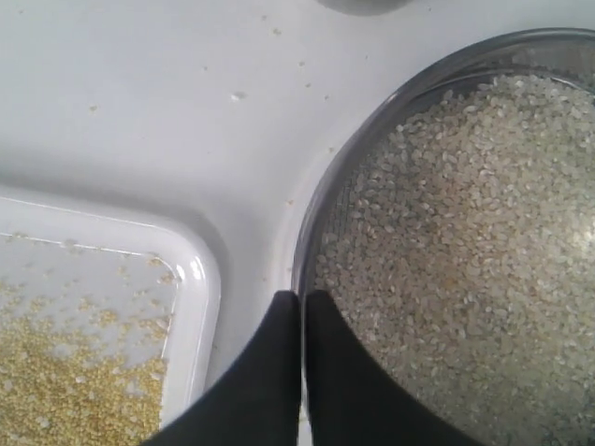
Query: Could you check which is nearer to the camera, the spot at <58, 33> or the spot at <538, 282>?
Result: spot at <58, 33>
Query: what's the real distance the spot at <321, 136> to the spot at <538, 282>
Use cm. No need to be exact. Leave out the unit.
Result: 12
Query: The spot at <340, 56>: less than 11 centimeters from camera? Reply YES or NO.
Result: NO
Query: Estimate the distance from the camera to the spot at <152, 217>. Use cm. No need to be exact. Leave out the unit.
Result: 20
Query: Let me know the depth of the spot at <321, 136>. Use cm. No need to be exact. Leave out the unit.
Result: 21
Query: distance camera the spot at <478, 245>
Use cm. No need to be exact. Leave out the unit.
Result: 21
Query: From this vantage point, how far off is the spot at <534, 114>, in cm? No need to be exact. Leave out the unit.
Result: 21
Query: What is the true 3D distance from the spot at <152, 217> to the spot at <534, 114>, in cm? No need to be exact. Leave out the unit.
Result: 18
